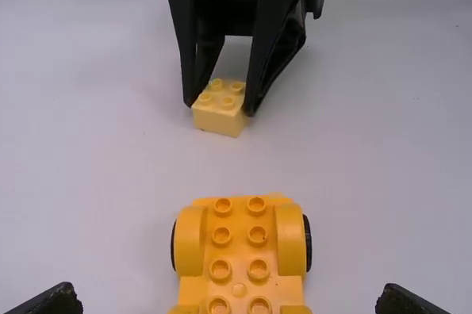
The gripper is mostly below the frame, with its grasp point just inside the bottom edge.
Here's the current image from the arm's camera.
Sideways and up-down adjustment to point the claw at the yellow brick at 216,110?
0.2 inches left and 1.2 inches up
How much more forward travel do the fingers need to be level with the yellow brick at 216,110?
around 5.2 inches
